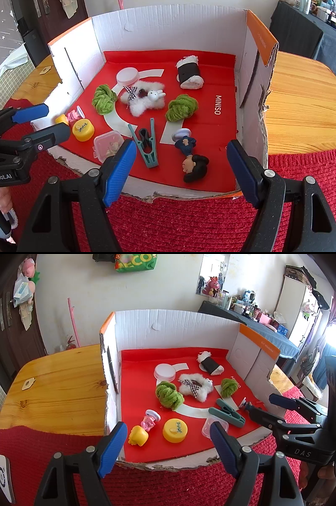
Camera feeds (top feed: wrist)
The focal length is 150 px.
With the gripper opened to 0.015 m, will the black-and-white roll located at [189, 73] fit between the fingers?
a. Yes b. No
b
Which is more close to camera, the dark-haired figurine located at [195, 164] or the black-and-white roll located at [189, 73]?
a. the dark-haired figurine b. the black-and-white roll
a
